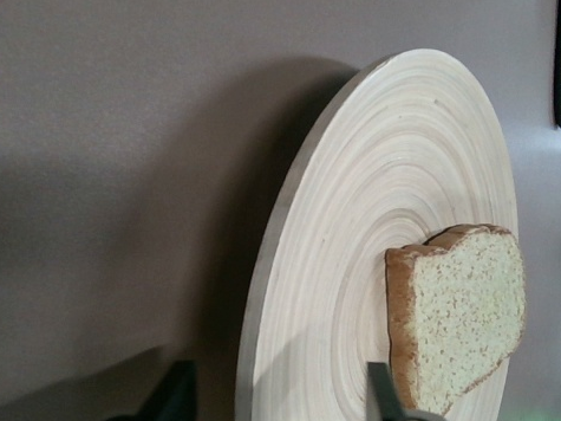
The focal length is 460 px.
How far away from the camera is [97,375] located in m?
0.15

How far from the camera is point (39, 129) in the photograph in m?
0.14

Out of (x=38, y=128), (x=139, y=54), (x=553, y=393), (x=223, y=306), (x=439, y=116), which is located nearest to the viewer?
(x=38, y=128)

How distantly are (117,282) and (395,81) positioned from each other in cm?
15.0

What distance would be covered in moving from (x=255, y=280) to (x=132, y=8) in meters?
0.10

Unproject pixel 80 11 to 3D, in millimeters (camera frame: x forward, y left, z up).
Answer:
(145, 61, 61)

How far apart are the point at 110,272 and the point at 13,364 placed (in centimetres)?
3.8

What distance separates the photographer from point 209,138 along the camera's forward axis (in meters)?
0.18

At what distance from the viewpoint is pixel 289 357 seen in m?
0.19

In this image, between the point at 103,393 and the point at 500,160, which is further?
the point at 500,160

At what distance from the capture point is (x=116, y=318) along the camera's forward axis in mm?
158

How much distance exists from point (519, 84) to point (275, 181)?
40.2 cm

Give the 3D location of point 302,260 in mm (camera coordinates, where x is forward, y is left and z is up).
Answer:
(184, -9, -20)

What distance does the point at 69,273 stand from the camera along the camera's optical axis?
14.6 centimetres

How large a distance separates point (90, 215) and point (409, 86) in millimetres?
162

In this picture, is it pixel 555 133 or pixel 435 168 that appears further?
pixel 555 133

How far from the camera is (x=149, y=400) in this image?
0.13 metres

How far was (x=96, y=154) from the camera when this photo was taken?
15.1cm

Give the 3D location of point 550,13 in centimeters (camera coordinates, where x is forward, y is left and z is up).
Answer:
(57.9, -35.1, 25.6)

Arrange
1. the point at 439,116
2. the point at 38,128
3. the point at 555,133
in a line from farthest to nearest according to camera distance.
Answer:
the point at 555,133 > the point at 439,116 > the point at 38,128

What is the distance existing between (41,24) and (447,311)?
25.8cm

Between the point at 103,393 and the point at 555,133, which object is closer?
the point at 103,393

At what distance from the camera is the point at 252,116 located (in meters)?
0.20
